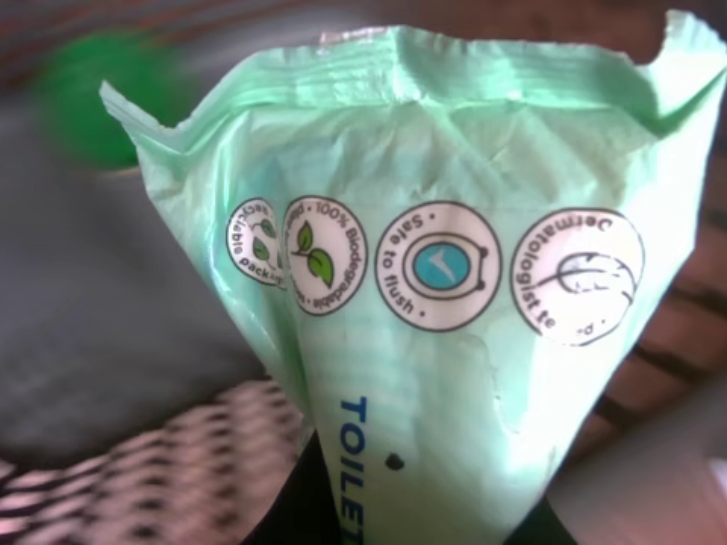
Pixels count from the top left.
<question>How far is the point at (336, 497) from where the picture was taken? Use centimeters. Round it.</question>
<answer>~6 centimeters</answer>
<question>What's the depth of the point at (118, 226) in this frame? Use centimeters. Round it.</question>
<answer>~34 centimeters</answer>
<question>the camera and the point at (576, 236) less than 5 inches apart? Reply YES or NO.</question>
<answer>YES</answer>
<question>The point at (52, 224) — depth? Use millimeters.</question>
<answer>~327 millimeters</answer>
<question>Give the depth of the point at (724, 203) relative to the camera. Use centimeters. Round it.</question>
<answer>~51 centimeters</answer>
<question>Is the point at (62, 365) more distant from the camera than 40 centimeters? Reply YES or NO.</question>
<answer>NO</answer>
